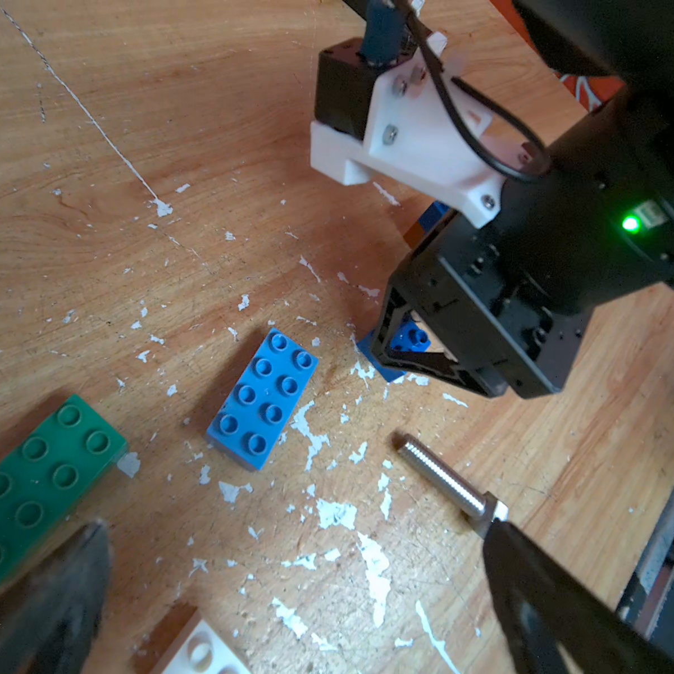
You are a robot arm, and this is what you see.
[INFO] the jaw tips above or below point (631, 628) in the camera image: Above
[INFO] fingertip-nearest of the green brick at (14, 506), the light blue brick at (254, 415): The light blue brick
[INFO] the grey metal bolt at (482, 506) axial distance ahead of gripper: 3.3 inches
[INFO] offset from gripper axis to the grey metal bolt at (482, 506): 4.2 inches to the right, 3.6 inches down
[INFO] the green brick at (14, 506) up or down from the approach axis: Down
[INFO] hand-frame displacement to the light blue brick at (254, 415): 0.7 inches to the left, 1.3 inches down, 3.4 inches forward
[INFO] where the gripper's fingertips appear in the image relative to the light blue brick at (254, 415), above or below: Below
